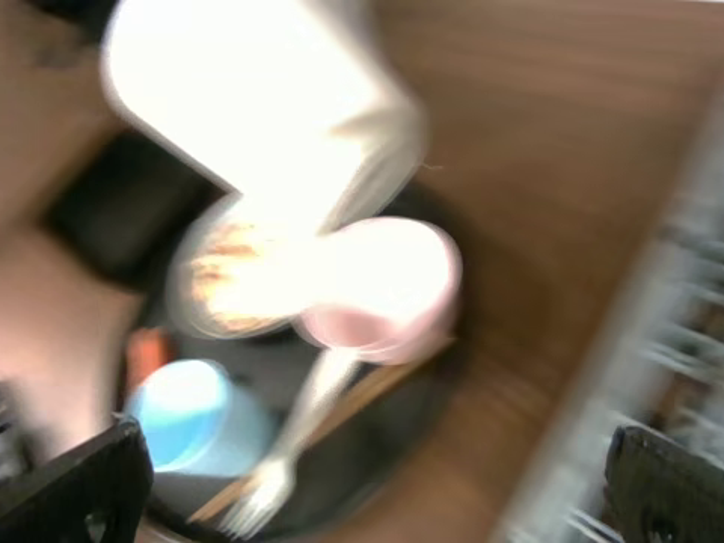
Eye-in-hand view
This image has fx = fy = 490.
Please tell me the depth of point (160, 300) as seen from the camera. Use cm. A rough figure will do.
56cm or so.

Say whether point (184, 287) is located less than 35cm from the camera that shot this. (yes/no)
no

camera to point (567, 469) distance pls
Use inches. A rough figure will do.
Looks like 8in.

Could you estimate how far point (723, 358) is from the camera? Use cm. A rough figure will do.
28cm.

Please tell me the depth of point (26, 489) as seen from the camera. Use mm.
It's 67mm away.

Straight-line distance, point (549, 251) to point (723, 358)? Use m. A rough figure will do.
About 0.14m apart.

